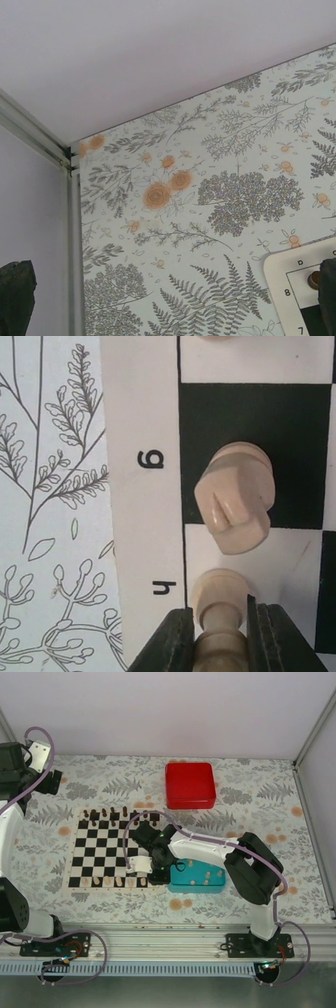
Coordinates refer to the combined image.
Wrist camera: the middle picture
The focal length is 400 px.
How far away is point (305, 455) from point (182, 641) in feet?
0.176

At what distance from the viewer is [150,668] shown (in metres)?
0.064

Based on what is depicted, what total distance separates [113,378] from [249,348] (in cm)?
3.5

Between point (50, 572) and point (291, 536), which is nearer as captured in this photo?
point (291, 536)

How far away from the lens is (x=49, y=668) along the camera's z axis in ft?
0.447

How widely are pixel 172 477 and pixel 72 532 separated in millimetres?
35

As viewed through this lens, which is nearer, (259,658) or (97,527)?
(259,658)

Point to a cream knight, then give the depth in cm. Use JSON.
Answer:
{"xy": [237, 499], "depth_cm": 6.5}

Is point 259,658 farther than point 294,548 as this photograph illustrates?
No

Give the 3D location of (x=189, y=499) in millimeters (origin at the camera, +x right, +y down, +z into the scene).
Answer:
(6, -1, 106)

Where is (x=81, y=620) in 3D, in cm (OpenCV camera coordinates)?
(-2.6, 3.6, 12.8)

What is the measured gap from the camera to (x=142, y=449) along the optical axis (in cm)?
10.5

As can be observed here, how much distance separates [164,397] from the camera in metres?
0.100

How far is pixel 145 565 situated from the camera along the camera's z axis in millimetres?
115

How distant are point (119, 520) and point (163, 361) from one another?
0.146ft

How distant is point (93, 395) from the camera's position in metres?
0.106

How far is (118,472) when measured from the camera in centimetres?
10.8

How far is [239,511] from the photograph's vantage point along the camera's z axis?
0.213 ft
